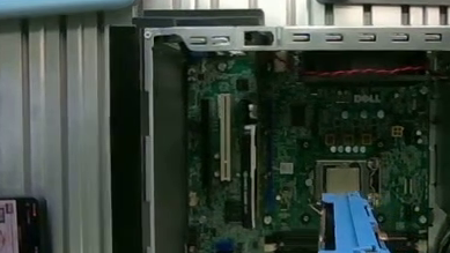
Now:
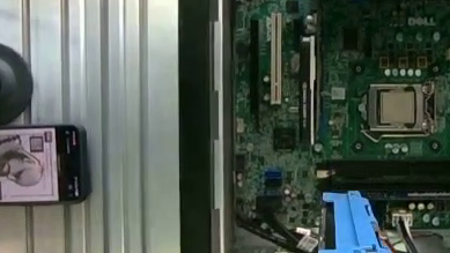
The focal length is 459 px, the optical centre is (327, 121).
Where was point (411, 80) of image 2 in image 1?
[356, 156]
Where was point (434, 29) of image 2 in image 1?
[378, 107]
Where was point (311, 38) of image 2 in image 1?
[252, 127]
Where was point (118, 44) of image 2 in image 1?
[77, 118]
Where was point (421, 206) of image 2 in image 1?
out of view
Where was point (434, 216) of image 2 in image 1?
out of view
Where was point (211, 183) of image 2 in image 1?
out of view
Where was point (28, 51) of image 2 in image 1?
out of view
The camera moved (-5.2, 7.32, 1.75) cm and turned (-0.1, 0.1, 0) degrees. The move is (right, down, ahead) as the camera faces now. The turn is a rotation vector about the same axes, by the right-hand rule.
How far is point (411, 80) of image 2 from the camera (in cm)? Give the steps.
Match in image 1: (356, 156)
Lens distortion: small
With the camera's turn undone = (356, 156) rotated by (0.1, -0.1, 0) degrees = (355, 155)
Parallax in y = 155 - 80 = 75 px
Pixels from centre = 155 - 121 = 34 px
Depth = (focal length * move down - pixels from centre * move ahead) / parallax = (459 * 7.32 - 34 * 1.75) / 75 = (3359.88 - 59.5) / 75 = 3300.38 / 75 = 44.0 cm
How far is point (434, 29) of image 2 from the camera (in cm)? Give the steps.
Match in image 1: (378, 107)
Lens distortion: small
With the camera's turn undone = (378, 107) rotated by (0.1, -0.1, 0) degrees = (377, 106)
Parallax in y = 106 - 29 = 77 px
Pixels from centre = 106 - 121 = -15 px
Depth = (focal length * move down - pixels from centre * move ahead) / parallax = (459 * 7.32 - (-15) * 1.75) / 77 = (3359.88 - (-26.25)) / 77 = 3386.13 / 77 = 44.0 cm
